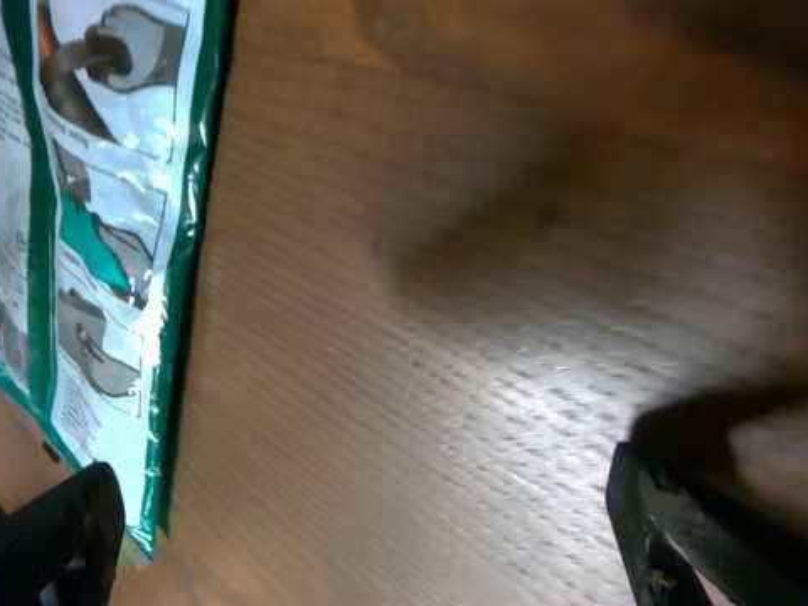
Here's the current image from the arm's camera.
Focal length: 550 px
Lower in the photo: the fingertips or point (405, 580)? Point (405, 580).
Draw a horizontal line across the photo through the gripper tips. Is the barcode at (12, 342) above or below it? Above.
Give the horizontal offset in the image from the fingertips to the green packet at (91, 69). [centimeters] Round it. Left by 7 cm.
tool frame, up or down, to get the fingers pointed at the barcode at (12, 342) Down.
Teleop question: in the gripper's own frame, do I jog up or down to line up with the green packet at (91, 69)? Up.
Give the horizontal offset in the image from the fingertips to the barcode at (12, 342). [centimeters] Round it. Left by 15 cm.
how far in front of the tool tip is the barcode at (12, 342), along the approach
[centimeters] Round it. Around 14 cm.
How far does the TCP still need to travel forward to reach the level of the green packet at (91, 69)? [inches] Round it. Around 3 in.
